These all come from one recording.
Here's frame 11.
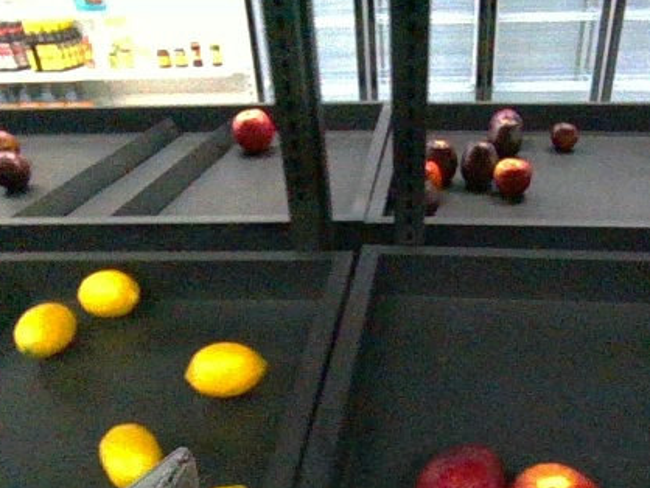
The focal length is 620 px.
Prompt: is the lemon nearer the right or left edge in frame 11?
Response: Left.

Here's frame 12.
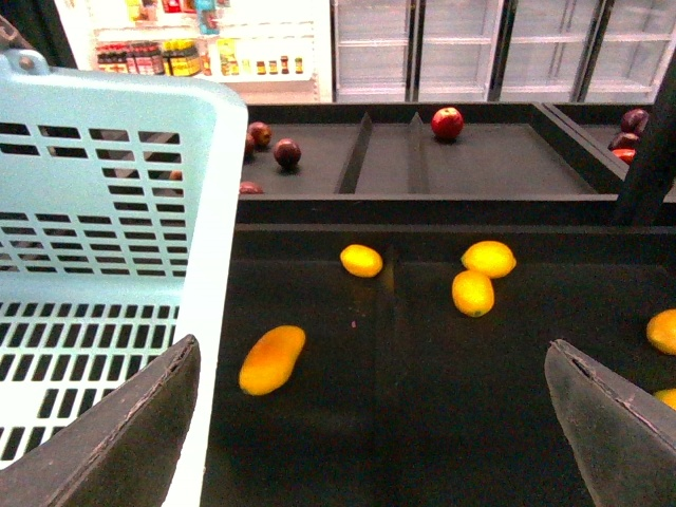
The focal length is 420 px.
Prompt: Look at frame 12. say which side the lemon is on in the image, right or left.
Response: Right.

